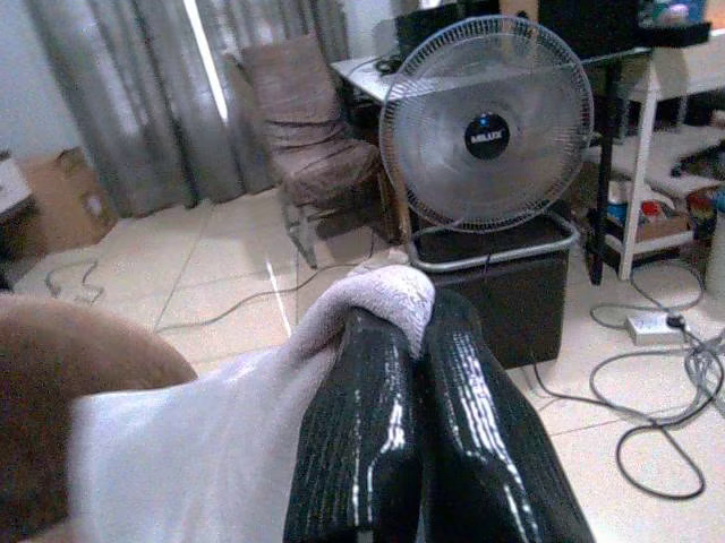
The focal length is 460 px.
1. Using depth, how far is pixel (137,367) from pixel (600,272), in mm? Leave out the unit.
1301
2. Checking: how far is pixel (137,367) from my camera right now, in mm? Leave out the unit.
602
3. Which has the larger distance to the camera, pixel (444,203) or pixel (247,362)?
pixel (444,203)
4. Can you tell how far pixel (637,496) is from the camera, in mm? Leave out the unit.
877
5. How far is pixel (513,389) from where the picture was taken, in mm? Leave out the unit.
69
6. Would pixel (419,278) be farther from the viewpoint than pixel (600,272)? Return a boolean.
false
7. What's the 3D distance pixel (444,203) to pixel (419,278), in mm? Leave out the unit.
990
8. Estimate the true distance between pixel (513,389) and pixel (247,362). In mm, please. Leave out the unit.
118
